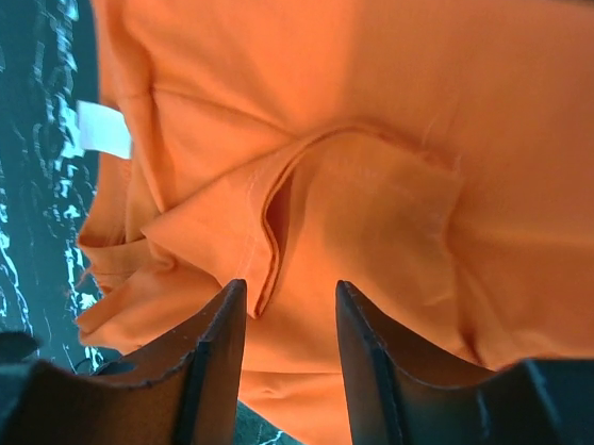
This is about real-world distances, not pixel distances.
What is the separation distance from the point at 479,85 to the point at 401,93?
2.4cm

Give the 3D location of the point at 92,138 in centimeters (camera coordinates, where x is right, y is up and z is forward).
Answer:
(-11.4, 4.6, 23.1)

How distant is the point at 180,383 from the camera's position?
0.064 m

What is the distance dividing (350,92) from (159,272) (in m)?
0.146

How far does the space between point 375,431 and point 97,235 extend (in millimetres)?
245

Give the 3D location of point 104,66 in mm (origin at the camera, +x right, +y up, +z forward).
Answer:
(-101, 82, 220)

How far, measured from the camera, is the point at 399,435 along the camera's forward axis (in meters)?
0.061

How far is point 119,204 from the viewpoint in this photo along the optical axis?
10.05 inches

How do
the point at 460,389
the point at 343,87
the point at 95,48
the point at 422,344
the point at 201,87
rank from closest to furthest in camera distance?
the point at 460,389 → the point at 422,344 → the point at 343,87 → the point at 201,87 → the point at 95,48

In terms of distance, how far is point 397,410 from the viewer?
62mm

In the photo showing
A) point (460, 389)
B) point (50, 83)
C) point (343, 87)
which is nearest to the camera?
point (460, 389)

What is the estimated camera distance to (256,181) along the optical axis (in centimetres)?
16.8

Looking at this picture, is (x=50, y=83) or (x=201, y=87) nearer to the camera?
(x=201, y=87)

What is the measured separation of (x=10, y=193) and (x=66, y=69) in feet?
0.538

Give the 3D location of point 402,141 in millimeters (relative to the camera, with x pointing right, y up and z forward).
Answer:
(36, 28, 144)

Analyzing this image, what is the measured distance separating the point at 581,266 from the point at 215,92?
147 millimetres

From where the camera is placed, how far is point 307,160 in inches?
6.39

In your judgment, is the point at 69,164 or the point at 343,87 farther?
the point at 69,164

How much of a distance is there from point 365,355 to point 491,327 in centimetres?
6.7

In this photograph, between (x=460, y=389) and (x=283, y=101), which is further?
(x=283, y=101)

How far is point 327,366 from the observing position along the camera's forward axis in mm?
175

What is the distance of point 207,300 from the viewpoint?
0.211m

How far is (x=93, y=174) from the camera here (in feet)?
0.892
